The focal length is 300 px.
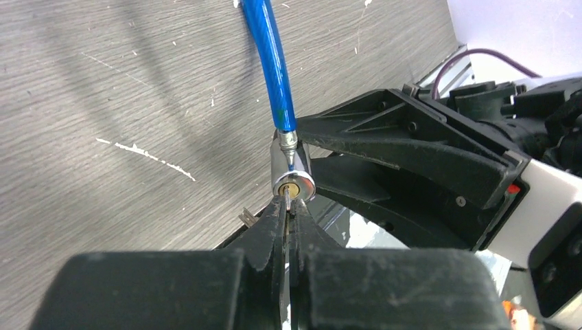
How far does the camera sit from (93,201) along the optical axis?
21.1 cm

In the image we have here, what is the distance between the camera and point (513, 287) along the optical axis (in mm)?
3213

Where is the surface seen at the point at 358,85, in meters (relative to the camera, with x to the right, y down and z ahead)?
(0.093, -0.112, 0.407)

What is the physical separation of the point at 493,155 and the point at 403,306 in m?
0.14

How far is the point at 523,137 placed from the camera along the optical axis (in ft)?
0.62

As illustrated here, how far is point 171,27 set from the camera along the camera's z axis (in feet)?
0.82

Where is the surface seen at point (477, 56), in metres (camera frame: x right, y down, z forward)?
(0.415, -0.245, 0.652)

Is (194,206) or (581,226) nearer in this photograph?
(581,226)

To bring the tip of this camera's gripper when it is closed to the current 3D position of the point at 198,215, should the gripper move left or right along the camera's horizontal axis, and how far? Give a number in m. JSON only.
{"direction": "left", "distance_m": 0.078}

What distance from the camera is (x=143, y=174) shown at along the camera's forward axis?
232 millimetres

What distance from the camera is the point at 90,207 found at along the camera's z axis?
0.21m

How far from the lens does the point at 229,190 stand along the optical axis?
0.916ft

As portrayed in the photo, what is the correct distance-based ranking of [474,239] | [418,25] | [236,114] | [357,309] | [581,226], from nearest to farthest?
[357,309]
[581,226]
[474,239]
[236,114]
[418,25]

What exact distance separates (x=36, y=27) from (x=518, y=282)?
14.242ft

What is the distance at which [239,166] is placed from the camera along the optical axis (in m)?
0.29

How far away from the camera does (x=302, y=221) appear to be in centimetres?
10.4

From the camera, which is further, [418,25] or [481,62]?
[481,62]

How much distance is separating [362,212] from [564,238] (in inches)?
3.77

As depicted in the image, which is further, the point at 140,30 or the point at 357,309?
the point at 140,30

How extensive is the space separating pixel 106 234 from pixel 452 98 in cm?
43.5

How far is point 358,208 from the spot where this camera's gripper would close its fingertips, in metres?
0.06

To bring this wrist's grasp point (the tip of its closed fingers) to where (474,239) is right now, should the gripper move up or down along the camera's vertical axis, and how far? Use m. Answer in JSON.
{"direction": "down", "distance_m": 0.022}

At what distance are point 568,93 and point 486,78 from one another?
535mm

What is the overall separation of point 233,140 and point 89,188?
122 millimetres

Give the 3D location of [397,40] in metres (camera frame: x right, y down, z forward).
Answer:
(0.172, -0.203, 0.475)

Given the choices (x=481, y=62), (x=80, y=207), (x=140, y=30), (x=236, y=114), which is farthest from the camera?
(x=481, y=62)

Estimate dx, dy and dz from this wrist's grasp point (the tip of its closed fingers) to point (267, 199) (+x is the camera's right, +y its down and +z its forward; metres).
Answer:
(-0.022, 0.016, 0.157)
